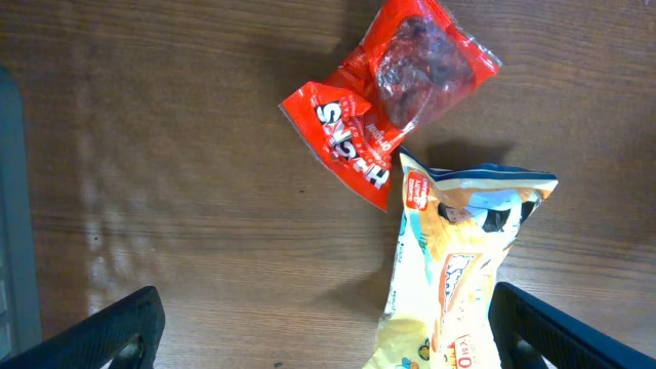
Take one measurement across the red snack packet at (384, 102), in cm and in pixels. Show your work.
Physical size: about 14.0 cm
Edge pixels: (325, 165), (457, 26)
Size in the image = sqrt((457 - 325)^2 + (165 - 26)^2) = 192 px
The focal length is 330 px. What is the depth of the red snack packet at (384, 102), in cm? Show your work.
Distance from the camera = focal length * physical size / size in the image = 330 * 14.0 / 192 = 24.1 cm
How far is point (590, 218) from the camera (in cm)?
30.9
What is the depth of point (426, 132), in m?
0.290
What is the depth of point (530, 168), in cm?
29.8
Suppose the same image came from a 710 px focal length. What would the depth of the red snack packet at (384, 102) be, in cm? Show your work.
Distance from the camera = focal length * physical size / size in the image = 710 * 14.0 / 192 = 51.8 cm
